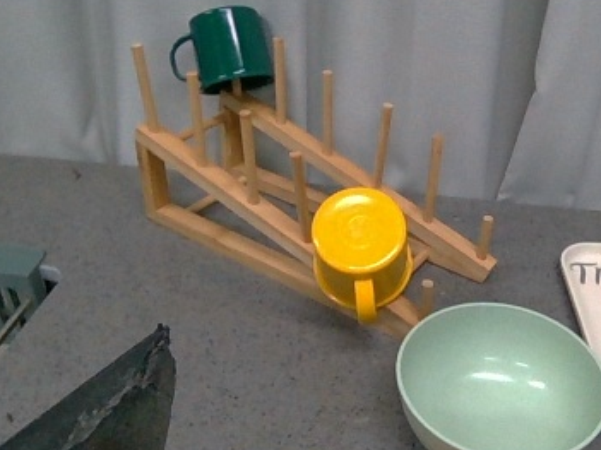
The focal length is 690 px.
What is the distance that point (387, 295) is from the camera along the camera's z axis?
501 millimetres

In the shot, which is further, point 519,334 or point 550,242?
point 550,242

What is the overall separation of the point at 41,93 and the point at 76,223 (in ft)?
0.526

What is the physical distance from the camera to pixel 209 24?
0.652m

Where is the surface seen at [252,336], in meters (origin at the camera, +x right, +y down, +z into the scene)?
(-0.036, 0.087, 0.542)

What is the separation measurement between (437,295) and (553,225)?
7.00 inches

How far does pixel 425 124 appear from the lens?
0.672m

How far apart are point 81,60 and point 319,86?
0.820ft

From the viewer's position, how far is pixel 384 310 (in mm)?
526

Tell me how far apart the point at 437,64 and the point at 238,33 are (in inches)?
7.40

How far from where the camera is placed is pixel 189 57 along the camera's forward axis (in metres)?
0.692

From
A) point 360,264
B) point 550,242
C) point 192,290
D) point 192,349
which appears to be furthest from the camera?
point 550,242

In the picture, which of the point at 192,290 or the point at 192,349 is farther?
the point at 192,290

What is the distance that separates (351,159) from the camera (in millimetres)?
717

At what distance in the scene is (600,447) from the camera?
1.447ft

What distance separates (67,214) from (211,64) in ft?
0.668

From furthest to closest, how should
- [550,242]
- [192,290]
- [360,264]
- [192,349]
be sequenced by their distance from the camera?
1. [550,242]
2. [192,290]
3. [192,349]
4. [360,264]

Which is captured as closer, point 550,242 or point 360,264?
point 360,264

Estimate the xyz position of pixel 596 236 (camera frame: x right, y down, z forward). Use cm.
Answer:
(29.7, 1.2, 65.4)

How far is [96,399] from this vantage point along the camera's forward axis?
8.5 centimetres

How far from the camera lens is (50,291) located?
63.9 cm

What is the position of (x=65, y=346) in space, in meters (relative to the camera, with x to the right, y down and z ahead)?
(-0.175, 0.092, 0.539)

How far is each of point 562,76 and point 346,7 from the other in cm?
21.1
